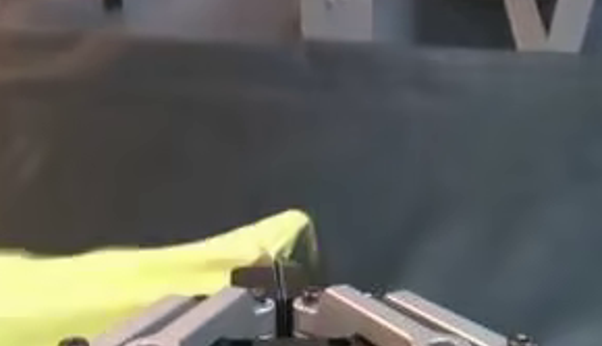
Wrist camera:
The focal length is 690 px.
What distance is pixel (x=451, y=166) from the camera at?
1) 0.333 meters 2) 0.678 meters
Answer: 1
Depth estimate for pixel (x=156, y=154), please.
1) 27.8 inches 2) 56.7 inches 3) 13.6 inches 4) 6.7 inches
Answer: 3
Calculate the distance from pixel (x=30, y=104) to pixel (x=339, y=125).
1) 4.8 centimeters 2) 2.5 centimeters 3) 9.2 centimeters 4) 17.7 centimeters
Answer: 4
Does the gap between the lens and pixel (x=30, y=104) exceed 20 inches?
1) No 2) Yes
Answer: 1
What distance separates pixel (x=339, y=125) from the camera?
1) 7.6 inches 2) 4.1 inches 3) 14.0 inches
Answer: 3
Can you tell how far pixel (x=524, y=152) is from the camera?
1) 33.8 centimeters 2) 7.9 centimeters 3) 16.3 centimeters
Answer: 1
